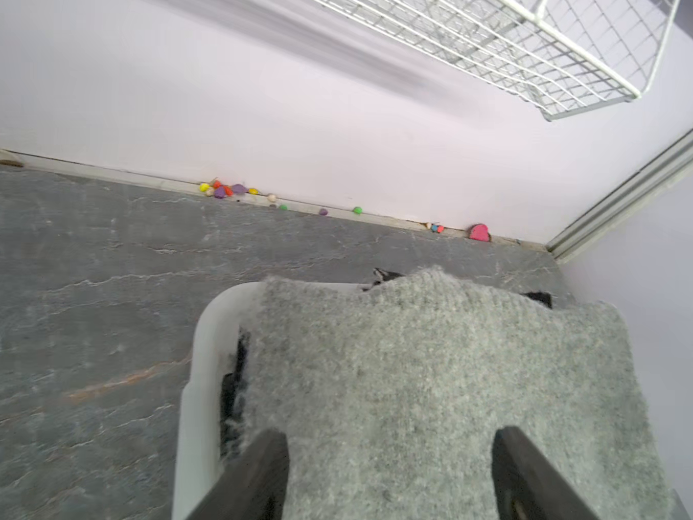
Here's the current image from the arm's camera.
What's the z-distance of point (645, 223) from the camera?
I'd say 0.533 m.
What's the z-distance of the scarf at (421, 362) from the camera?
I'd say 0.210 m.
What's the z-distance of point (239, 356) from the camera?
I'd say 0.226 m.
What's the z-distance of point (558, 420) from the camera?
I'd say 0.240 m.
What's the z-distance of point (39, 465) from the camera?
I'd say 0.246 m.
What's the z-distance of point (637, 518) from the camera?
I'd say 0.223 m.
